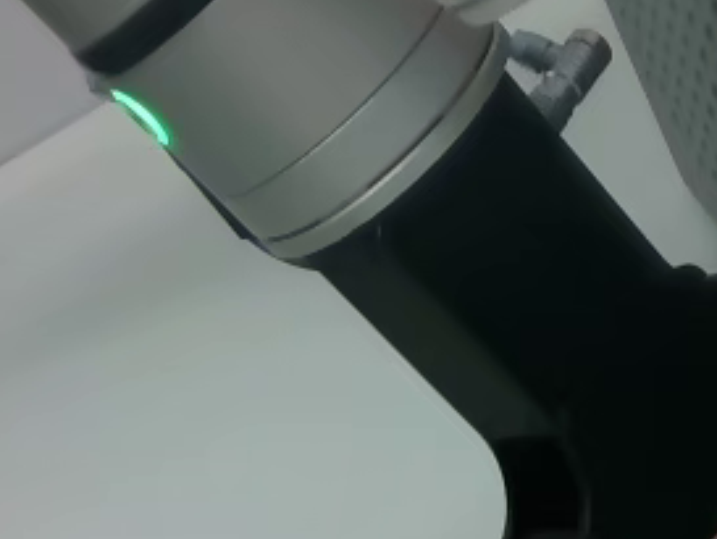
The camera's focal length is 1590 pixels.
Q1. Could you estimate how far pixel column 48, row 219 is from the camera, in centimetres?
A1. 68

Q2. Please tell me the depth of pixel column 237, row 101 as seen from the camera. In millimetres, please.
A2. 229

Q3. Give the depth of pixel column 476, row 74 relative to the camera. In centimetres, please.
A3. 24

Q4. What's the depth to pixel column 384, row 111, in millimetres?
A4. 233

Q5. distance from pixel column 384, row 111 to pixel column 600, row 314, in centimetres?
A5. 6

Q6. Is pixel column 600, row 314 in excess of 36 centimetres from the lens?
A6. no

